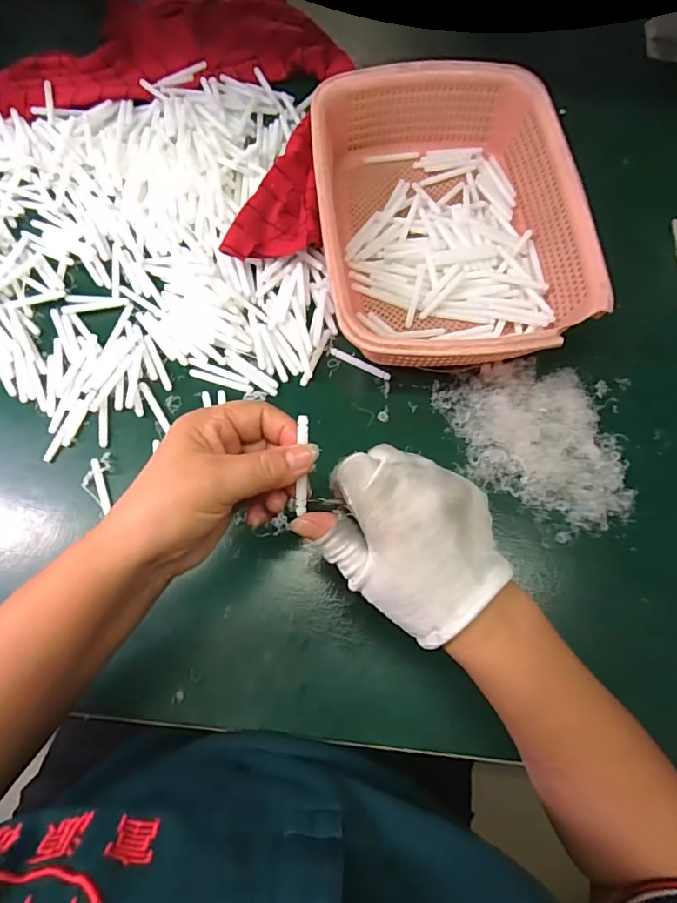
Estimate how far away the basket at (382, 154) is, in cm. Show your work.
Opposite edges: (463, 60), (463, 367)
Actual size ≈ 27.6 cm
Size in pixels = 367 - 60 = 307 px
Focal length ≈ 490 px
Distance = focal length × actual size / size in pixels = 490 × 27.6 / 307 = 44.1 cm
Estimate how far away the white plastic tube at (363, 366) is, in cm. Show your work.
Opposite edges: (329, 350), (390, 378)
Actual size ≈ 6.0 cm
Size in pixels = √((390 - 329)² + (378 - 350)²) = 67 px
Distance = focal length × actual size / size in pixels = 490 × 6.0 / 67 = 43.9 cm
